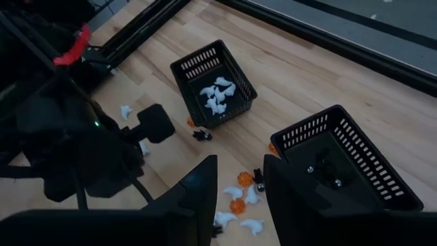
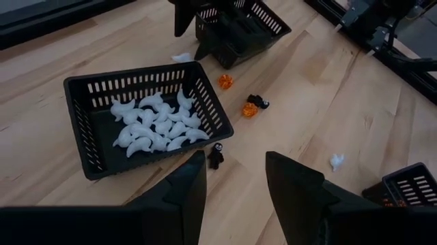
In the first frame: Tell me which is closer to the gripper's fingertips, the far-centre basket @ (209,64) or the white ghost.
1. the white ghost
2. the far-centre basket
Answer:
1. the white ghost
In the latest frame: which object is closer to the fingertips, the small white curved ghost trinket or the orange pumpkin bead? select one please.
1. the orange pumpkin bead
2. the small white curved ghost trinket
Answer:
2. the small white curved ghost trinket
